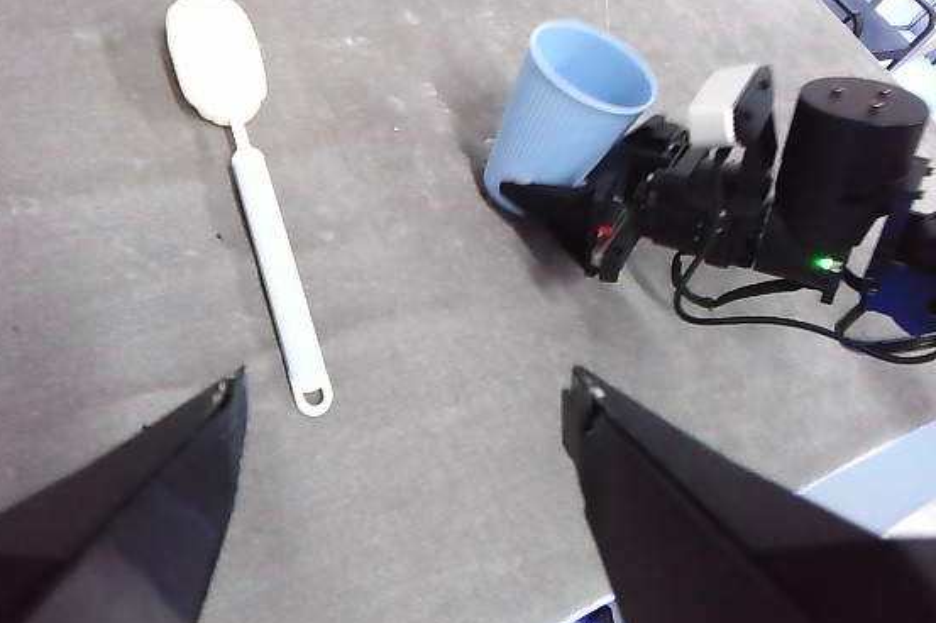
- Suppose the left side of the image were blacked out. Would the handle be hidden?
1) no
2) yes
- 2)
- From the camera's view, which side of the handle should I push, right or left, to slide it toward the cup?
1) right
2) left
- 2)
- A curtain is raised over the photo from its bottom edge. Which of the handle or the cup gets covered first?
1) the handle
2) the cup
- 1)
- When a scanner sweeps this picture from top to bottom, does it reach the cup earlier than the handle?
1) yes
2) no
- 1)
